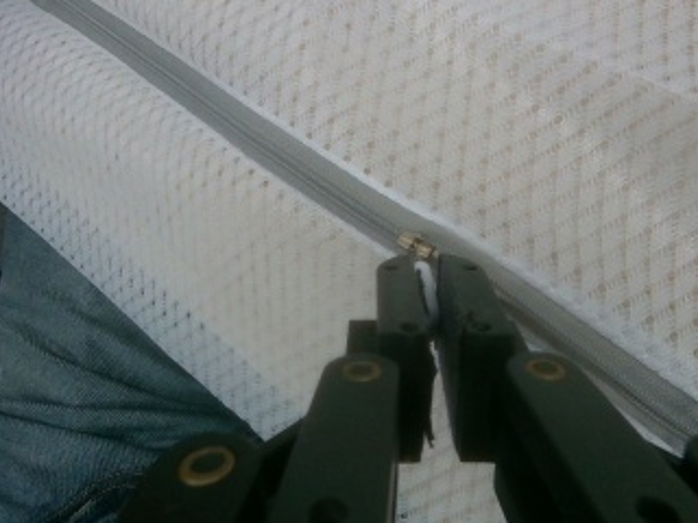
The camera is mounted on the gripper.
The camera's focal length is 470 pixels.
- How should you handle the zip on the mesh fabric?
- Grip the pull firmly and draw it smoothly along the line of the zip without snagging the mesh.
- Please verify whether the lens is less than 30 centimeters from the small brass-coloured slider at 415,242. True or false?
- True
- Estimate how far the small brass-coloured slider at 415,242 lies from the spot at pixel 640,343 in the physical scene. Answer in cm. Tell me briefly.
- Just about 6.8 centimeters.
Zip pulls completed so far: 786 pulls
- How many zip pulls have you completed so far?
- I have completed 786 zip pulls so far.
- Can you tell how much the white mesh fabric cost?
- No, I can't tell its price.
- Which is farther out, the spot at pixel 694,83 or the spot at pixel 681,430? Answer in a sentence.
- The spot at pixel 694,83 is farther.
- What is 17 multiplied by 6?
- It's 102.
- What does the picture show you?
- My dark gripper fingers are at a zip pull on a grey zip in white mesh fabric, with some blue denim at the lower left.
